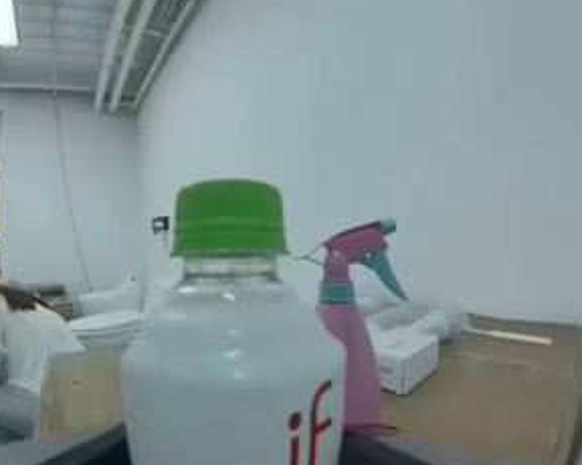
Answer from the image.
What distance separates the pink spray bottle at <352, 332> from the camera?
About 22.2 centimetres.
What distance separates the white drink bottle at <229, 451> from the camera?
About 5.2 centimetres.
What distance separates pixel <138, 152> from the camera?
About 273.4 centimetres.
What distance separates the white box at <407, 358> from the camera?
About 31.4 centimetres.
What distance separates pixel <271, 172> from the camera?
About 114.1 centimetres.
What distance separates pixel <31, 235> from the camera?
About 220.0 centimetres.
